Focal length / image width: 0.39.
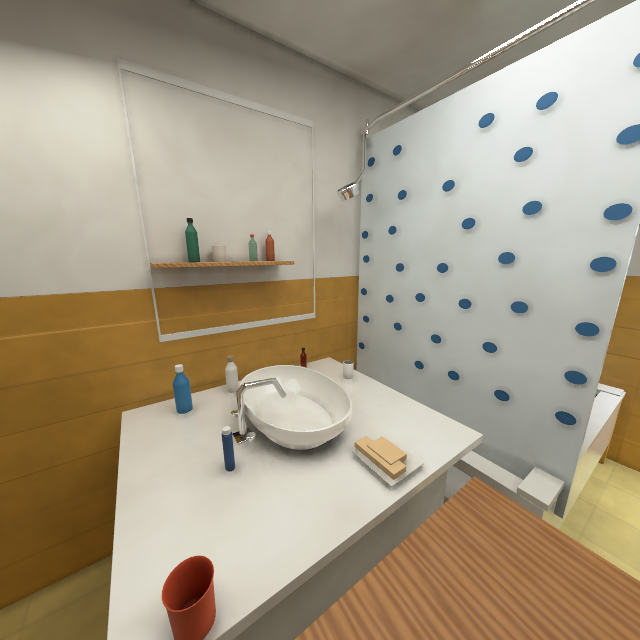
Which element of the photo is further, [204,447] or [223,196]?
[223,196]

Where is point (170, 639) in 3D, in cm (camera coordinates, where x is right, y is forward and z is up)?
(-27.6, 49.2, -59.0)

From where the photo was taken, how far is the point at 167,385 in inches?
54.05

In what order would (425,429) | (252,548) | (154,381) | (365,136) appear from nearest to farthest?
(252,548), (425,429), (154,381), (365,136)

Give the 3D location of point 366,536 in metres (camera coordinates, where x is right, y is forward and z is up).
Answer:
(0.140, 0.804, -0.653)

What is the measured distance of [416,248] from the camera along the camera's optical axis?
150.3 cm

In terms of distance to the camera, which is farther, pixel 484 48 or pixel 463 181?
pixel 484 48

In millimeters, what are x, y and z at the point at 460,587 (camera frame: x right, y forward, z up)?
(301, 571, -573)

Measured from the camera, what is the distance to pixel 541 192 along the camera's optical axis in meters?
1.023

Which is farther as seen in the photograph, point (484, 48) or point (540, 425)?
point (484, 48)

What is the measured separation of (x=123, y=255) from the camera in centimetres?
117.2

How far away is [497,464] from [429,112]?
177.4 cm

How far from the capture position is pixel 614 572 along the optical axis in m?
0.595

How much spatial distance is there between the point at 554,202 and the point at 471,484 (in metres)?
1.047

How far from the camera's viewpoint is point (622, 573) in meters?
0.594

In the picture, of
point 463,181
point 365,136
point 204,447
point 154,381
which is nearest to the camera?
point 204,447

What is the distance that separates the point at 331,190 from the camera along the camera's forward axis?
5.597 feet

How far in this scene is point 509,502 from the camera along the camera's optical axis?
76.6 cm

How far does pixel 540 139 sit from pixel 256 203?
4.140 ft

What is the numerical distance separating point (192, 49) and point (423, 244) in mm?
1402

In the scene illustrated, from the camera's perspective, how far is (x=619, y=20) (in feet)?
2.677

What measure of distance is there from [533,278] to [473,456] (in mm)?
850

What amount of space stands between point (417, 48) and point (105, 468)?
265.9cm
